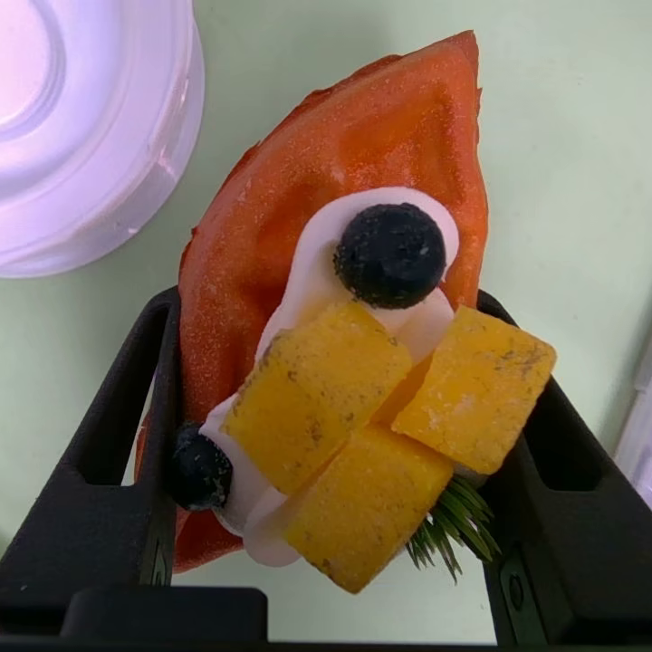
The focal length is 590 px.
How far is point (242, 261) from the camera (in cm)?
11.0
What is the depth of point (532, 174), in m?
0.162
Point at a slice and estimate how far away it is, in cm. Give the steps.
Position in the image: (465, 413)
Edges: (442, 453), (511, 326)
Apparent size = √((511 - 442)² + (453 - 326)²) = 145 px
True size ≈ 2.1 cm
Distance from the camera = focal length · true size / apparent size = 590 · 2.1 / 145 = 8.5 cm
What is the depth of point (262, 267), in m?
0.110
